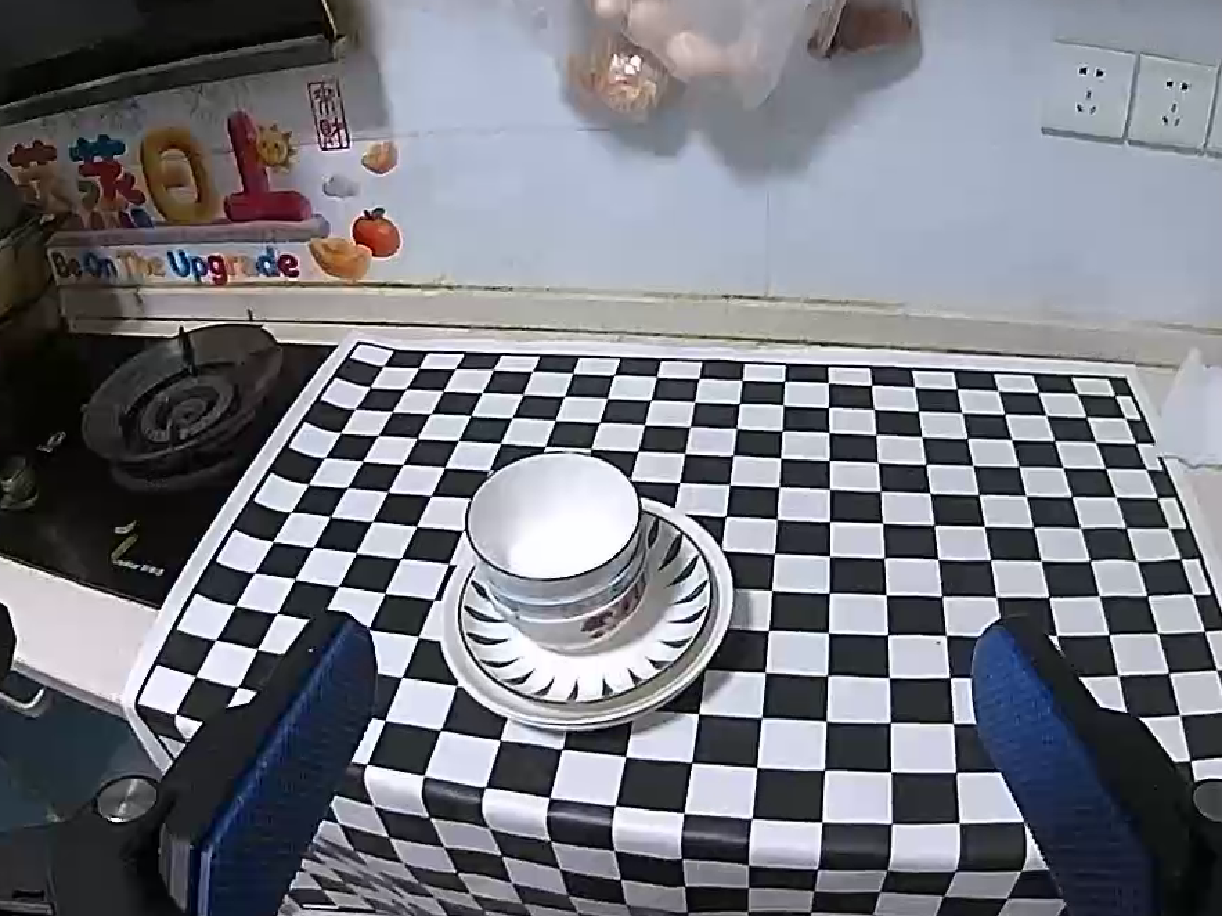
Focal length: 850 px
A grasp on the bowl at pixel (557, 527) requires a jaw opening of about 10.9 cm.
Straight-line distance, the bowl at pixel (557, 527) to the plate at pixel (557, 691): 11.1 cm.
